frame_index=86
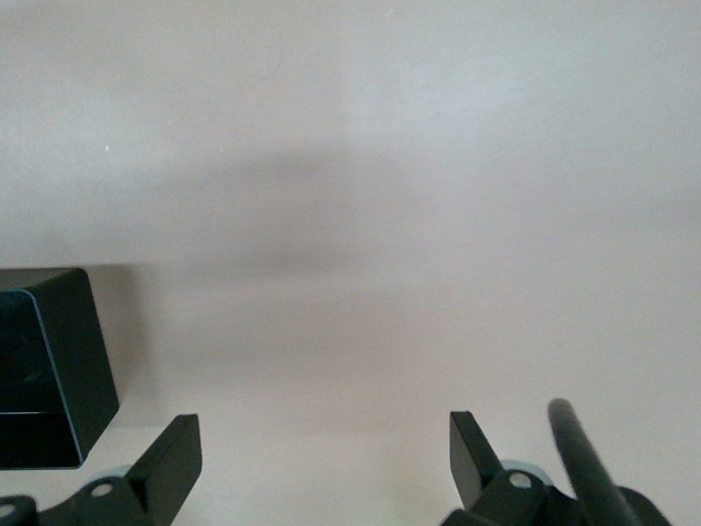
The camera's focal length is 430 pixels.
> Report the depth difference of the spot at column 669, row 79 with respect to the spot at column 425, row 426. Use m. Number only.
-0.148
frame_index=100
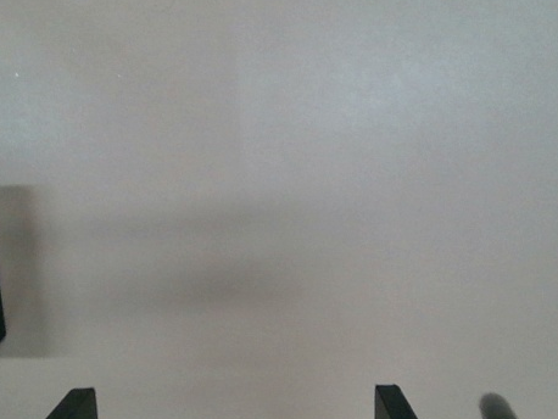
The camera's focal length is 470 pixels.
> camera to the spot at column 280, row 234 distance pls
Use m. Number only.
0.623
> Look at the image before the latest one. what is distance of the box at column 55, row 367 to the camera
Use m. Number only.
0.477
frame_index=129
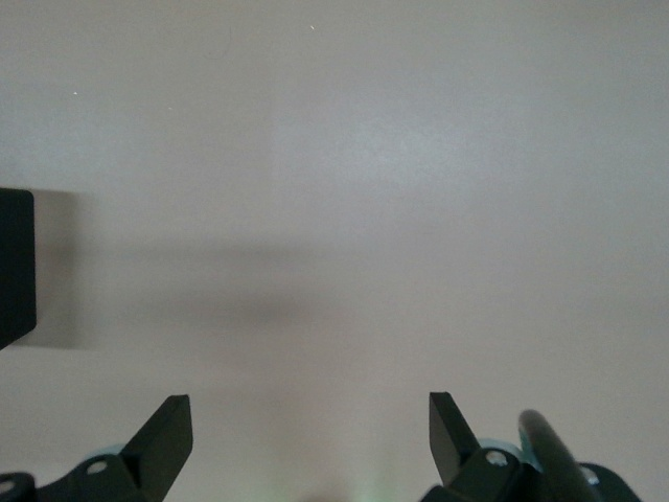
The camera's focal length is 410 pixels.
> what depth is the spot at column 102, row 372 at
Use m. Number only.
0.658
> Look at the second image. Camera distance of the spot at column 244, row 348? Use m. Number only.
0.649
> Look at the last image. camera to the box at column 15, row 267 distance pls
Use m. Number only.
0.577
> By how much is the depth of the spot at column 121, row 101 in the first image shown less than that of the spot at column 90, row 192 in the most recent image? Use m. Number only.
0.124
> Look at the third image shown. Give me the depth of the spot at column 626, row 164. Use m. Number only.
0.619
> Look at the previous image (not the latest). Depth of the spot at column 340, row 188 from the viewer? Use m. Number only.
0.609
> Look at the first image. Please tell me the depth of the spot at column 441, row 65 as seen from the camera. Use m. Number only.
0.463
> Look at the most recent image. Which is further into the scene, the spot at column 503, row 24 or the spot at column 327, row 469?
spot at column 327, row 469
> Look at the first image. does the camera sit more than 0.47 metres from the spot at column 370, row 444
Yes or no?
Yes
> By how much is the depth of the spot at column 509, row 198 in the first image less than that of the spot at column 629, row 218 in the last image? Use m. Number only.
0.128
